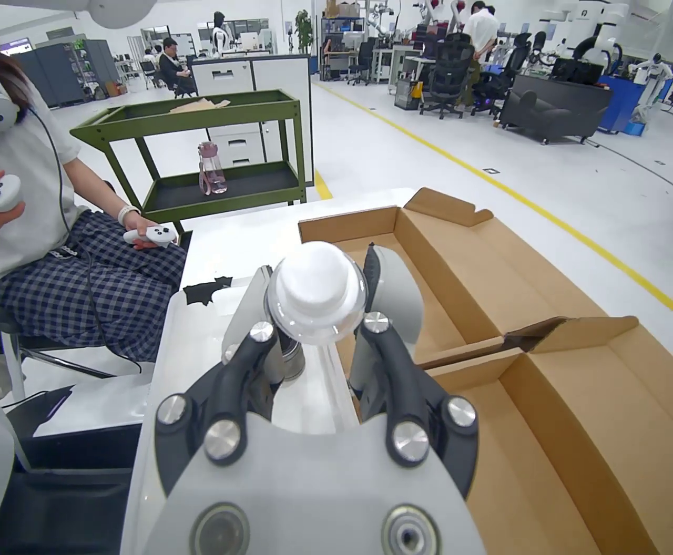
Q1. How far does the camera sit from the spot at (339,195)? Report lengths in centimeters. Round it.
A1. That's 199 centimeters.

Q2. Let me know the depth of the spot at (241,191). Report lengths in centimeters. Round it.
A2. Approximately 116 centimeters.

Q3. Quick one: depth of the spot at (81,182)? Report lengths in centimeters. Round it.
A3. About 66 centimeters.

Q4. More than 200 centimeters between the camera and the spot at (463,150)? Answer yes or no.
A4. yes

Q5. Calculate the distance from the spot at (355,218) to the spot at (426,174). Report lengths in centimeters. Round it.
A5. Estimated: 207 centimeters.

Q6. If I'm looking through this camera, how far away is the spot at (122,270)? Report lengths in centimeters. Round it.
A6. Roughly 63 centimeters from the viewpoint.

